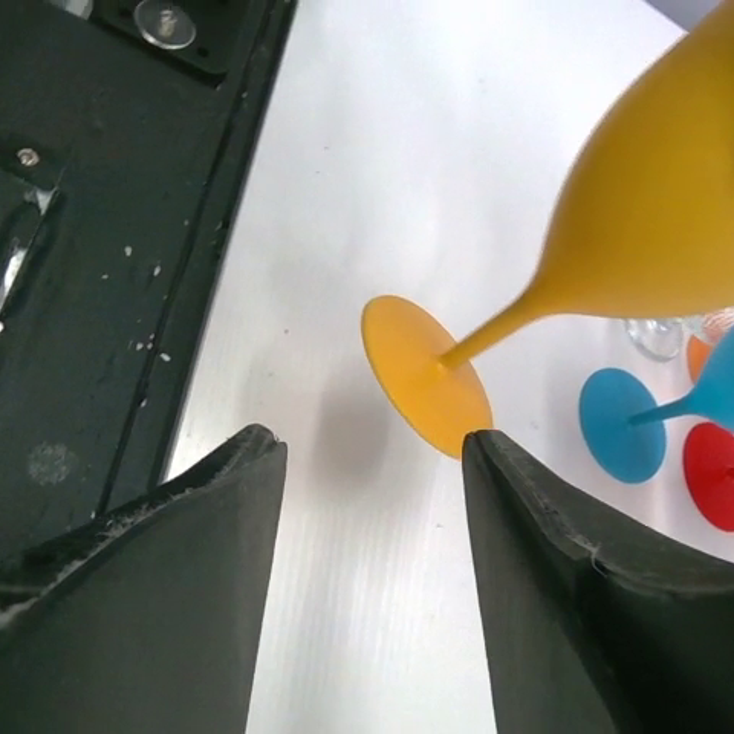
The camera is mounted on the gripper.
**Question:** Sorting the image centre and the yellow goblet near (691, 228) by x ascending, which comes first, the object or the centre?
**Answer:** the centre

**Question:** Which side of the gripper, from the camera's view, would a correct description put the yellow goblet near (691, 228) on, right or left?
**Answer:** right

